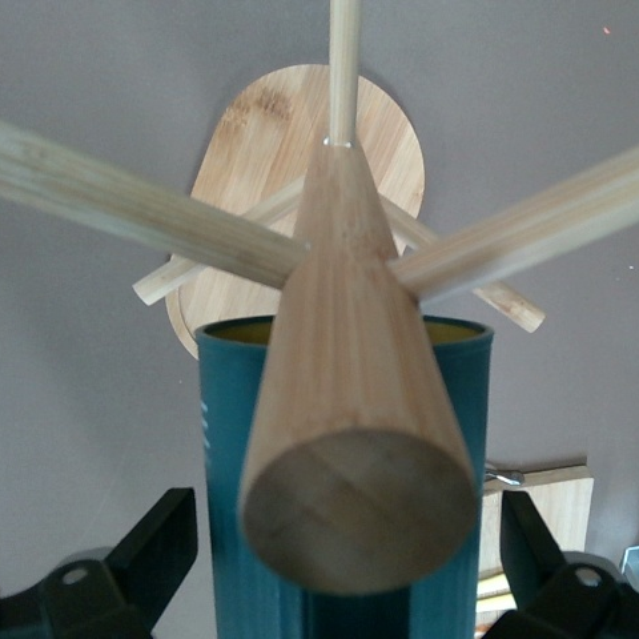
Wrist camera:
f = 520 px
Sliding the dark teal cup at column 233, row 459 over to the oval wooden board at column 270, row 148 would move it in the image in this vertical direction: up.
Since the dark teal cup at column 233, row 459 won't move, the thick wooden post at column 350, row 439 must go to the left in the image to meet it.
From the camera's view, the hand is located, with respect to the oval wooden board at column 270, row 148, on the right.
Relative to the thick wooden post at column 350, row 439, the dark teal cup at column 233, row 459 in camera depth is farther.
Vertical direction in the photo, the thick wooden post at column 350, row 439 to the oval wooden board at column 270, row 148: up.
